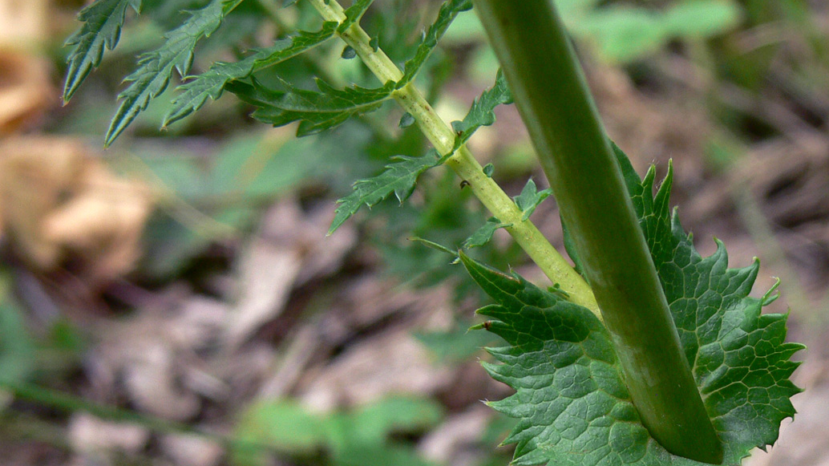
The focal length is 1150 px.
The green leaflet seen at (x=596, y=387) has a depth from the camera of 7.5 cm.
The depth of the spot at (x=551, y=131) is 6.7 cm.
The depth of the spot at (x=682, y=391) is 7.2 cm.
